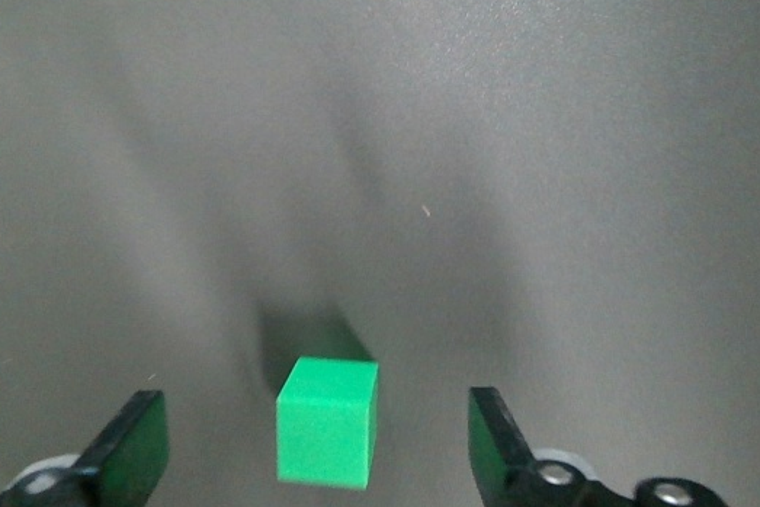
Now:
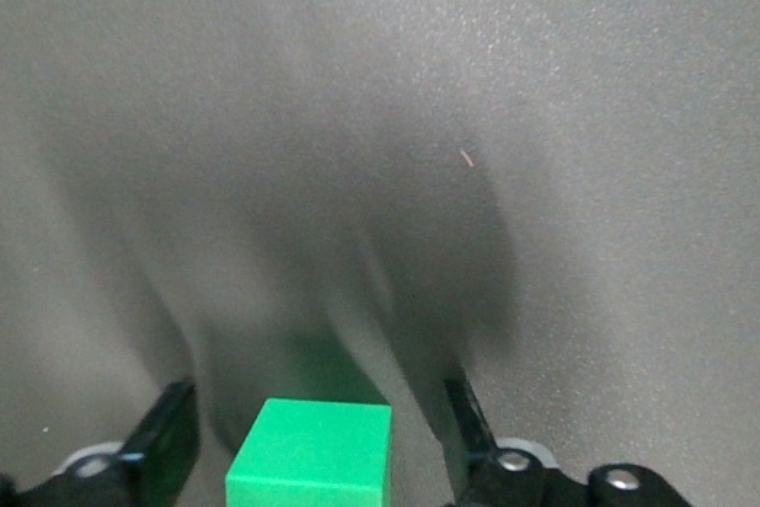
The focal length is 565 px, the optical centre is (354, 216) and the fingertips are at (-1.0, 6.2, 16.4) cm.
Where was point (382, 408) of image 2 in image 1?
[372, 364]
